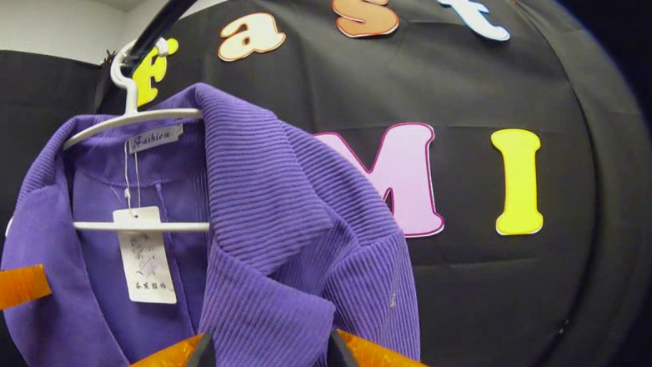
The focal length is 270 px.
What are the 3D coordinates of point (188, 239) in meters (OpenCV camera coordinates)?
(-0.096, 0.044, 0.166)

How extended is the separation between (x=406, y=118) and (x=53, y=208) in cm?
63.4

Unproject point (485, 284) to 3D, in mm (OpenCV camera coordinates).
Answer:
(389, 239, 499)

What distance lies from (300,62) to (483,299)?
82.6 centimetres

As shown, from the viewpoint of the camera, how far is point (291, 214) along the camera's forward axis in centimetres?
12.7

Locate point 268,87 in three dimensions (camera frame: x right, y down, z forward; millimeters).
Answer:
(-144, -302, 682)

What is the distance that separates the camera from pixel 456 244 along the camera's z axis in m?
0.517

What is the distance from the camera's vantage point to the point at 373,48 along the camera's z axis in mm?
651

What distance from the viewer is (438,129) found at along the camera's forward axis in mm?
564

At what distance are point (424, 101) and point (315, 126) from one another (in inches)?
10.92

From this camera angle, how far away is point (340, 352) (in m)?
0.099

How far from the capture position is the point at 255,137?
139mm

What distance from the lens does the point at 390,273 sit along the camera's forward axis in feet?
0.461

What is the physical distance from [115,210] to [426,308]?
2.042 feet

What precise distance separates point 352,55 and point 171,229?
68.8 centimetres

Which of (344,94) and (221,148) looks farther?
(344,94)

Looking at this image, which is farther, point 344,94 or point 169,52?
point 169,52

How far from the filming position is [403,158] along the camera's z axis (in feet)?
1.836

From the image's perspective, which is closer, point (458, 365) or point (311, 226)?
point (311, 226)

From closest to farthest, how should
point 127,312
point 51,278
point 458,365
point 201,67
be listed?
point 51,278
point 127,312
point 458,365
point 201,67

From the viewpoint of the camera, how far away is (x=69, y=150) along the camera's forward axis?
15.3 centimetres

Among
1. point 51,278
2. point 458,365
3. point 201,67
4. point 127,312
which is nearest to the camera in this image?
point 51,278

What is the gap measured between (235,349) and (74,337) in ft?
0.460
